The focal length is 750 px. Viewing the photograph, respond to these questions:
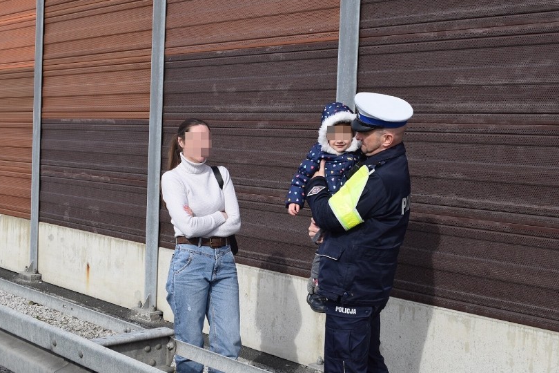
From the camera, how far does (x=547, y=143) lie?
5.15 metres

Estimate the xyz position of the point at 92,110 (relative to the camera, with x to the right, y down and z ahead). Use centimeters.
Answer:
(-235, -96, 946)

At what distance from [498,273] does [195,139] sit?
2.36 meters

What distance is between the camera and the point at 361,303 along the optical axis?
411 centimetres

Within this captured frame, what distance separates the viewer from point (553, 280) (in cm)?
512

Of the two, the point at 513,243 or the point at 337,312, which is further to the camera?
the point at 513,243

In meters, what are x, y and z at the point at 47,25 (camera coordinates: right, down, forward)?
(-3.15, -2.18, 10.23)

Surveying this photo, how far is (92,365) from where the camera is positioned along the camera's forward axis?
355 centimetres

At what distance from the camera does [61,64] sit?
32.8 feet

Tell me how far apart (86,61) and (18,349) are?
6.09 meters

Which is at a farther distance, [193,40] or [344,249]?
[193,40]

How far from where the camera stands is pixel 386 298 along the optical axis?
4274 mm

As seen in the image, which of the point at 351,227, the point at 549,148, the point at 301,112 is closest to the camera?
the point at 351,227

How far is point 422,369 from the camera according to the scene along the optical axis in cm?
579

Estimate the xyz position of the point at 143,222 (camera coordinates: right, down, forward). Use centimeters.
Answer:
(-155, 41, 860)

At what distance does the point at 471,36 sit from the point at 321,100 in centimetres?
156

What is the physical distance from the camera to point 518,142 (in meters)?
5.29

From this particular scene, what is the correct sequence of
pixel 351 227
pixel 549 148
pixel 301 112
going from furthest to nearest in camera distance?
pixel 301 112 → pixel 549 148 → pixel 351 227

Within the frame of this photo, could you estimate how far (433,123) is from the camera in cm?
577

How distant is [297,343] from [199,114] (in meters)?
2.64

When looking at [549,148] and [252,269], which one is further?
[252,269]

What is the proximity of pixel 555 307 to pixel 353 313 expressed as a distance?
5.84ft

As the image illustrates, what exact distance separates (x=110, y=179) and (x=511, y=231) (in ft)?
17.4
